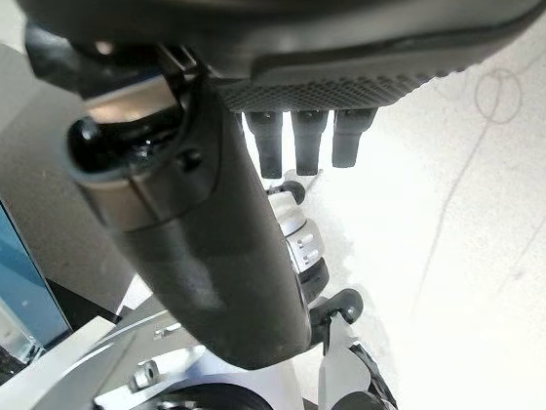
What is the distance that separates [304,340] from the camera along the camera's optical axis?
10.2cm

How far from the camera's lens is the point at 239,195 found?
65 millimetres

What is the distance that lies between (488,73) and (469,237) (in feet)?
1.095

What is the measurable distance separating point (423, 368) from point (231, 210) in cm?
80.7

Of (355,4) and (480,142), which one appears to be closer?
(355,4)

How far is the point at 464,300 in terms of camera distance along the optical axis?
645mm

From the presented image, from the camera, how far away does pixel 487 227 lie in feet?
2.057

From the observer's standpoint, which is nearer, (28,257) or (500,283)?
(28,257)

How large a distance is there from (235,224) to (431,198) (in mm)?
664

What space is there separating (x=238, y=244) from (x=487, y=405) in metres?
0.932

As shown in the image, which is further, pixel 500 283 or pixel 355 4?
pixel 500 283

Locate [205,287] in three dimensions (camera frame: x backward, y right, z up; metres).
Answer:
(-0.071, -0.017, -0.020)

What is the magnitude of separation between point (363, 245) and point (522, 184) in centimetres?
34.8

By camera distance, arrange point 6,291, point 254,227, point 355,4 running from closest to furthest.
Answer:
point 355,4, point 254,227, point 6,291

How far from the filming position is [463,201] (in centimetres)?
62.6

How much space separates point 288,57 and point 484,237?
2.424 ft

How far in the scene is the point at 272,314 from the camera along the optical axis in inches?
3.32

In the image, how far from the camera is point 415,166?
62.7 cm

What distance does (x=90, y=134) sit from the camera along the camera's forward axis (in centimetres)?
5.5

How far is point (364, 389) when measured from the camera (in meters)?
0.367

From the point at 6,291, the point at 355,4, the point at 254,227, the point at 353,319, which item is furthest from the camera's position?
the point at 353,319

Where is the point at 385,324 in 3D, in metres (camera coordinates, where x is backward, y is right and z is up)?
(-0.666, 0.262, -0.278)

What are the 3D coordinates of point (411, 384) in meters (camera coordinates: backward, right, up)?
(-0.678, 0.334, -0.430)
